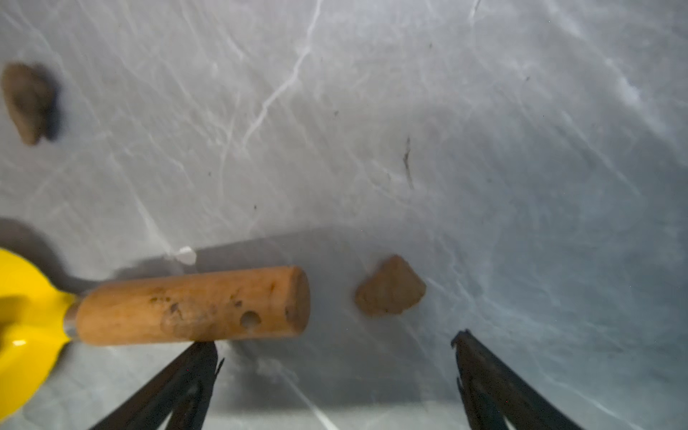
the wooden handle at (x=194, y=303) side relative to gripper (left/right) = left
